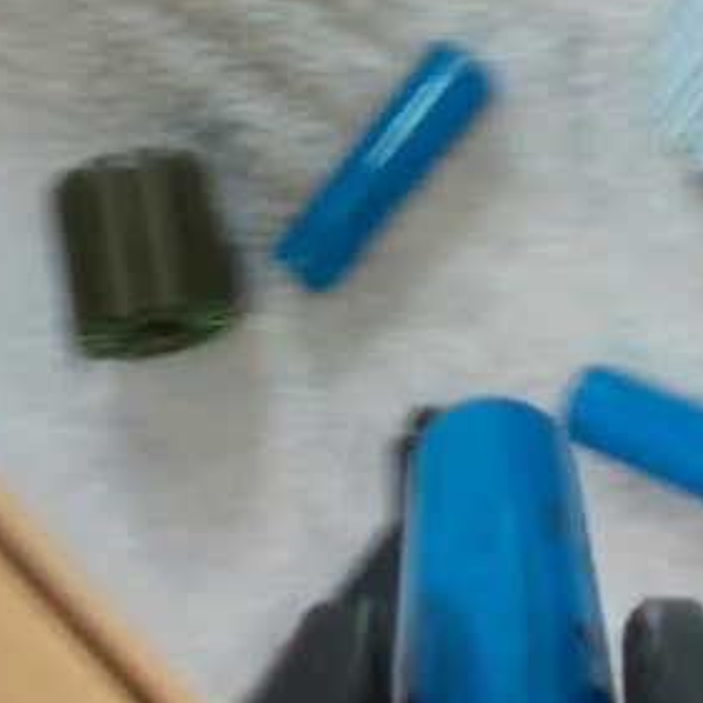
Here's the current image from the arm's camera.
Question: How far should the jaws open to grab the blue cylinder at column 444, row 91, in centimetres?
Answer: To grasp the blue cylinder at column 444, row 91, the gripper must open about 1.7 cm.

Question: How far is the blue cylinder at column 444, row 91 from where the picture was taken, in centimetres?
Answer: The camera is separated from the blue cylinder at column 444, row 91 by 35.3 cm.

